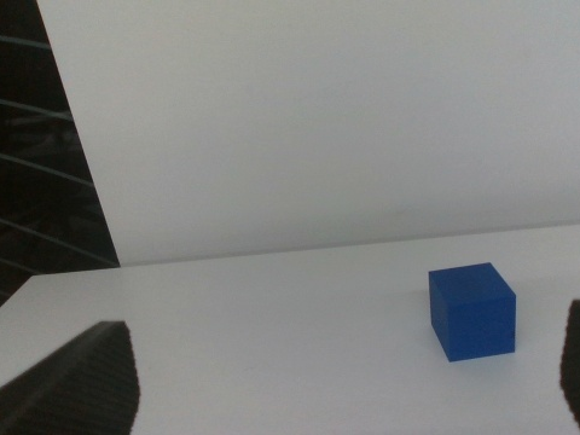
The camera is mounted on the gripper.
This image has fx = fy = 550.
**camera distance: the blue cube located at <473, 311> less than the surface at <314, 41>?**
yes

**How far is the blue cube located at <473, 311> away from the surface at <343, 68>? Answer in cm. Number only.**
28.6

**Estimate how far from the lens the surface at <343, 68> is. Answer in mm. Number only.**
551

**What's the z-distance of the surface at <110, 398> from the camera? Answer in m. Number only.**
0.109

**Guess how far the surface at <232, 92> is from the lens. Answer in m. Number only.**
0.567

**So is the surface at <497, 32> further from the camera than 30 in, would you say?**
no

